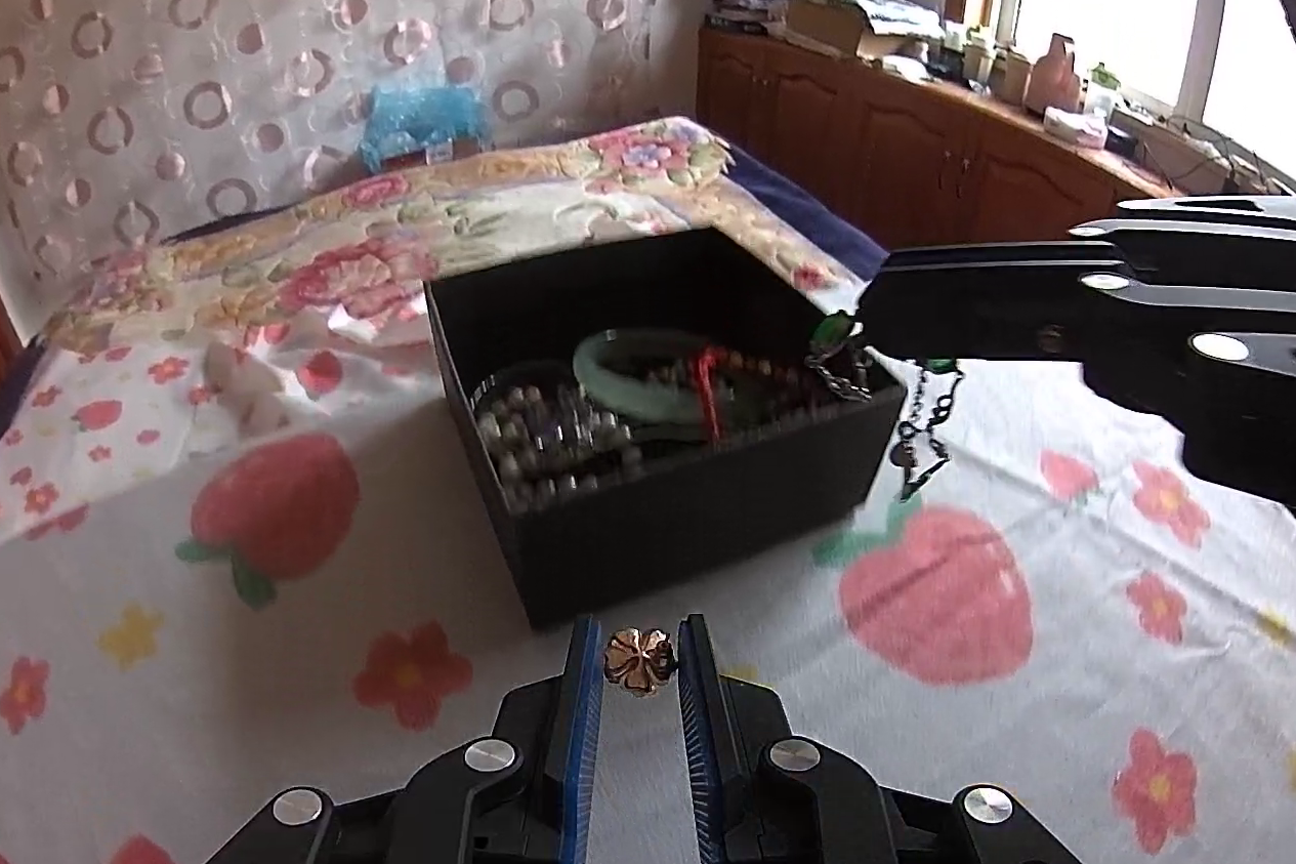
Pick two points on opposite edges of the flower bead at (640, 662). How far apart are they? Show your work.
Real size ≈ 1.4 cm
Opposite edges: (640, 630), (640, 696)
Size in pixels = 696 − 630 = 66 px
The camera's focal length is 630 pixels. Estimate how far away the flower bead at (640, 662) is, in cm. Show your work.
Depth = focal length × real size / size in pixels = 630 × 1.4 / 66 = 13.4 cm
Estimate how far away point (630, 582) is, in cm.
18.6
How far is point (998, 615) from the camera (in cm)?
19.1
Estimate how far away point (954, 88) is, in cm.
121.3
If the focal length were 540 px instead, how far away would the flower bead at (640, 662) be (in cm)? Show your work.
Depth = focal length × real size / size in pixels = 540 × 1.4 / 66 = 11.5 cm
